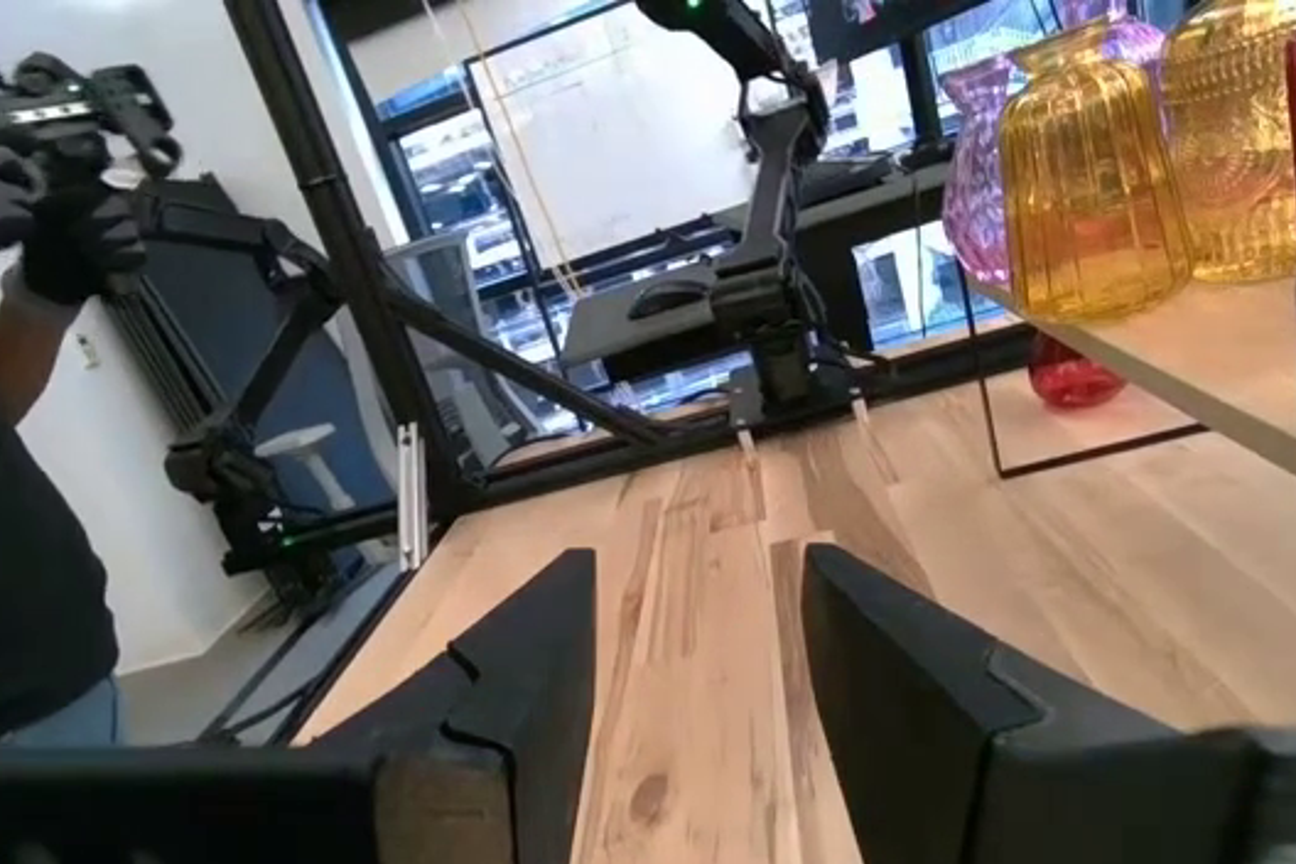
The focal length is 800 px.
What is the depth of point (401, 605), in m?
0.660
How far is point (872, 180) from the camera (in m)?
1.155
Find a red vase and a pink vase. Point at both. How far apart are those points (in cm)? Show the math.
Red vase: pixel (1071, 381), depth: about 59.4 cm
Pink vase: pixel (973, 84), depth: about 39.7 cm
Gap across the image: about 20.7 cm
Depth gap = 59.4 - 39.7 = 19.7 cm
Distance = sqrt(gap across the image^2 + depth gap^2) = sqrt(20.7^2 + 19.7^2) = 28.6 cm
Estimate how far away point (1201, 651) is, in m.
0.337
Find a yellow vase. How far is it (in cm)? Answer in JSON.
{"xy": [1098, 256], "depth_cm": 30.2}
